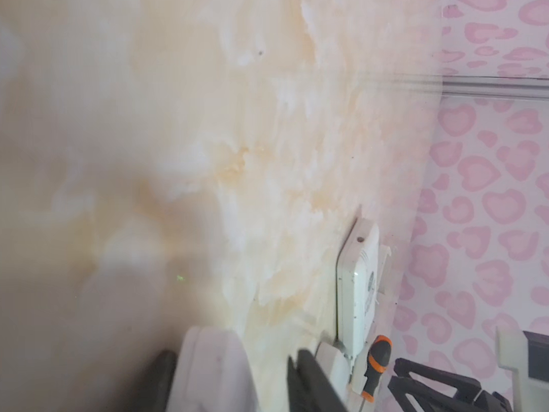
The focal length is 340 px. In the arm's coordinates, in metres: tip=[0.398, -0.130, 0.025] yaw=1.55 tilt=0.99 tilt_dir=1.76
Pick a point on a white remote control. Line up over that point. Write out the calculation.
White remote control: pixel (216, 398)
Going straight down, the gripper lands at: (229, 372)
Offset right in the image ≈ -0.011 m
Offset up in the image ≈ 0.004 m
Image right, in the arm's axes = (cos(yaw), sin(yaw)) = (cos(1.55), sin(1.55)) = (0.021, 1.000)
Image up, in the arm's axes = (-sin(yaw), cos(yaw)) = (-1.000, 0.021)
Move = offset right · image right + offset up · image up = -0.011 · (0.021, 1.000) + 0.004 · (-1.000, 0.021) = (-0.004, -0.011) m
Target = tip + move = (0.398, -0.130) + (-0.004, -0.011) = (0.394, -0.141) m
Length of the move = √((-0.004)² + (-0.011)²) = 0.012 m
Lined up already (within 0.02 m)? 0.012 < 0.02, so yes
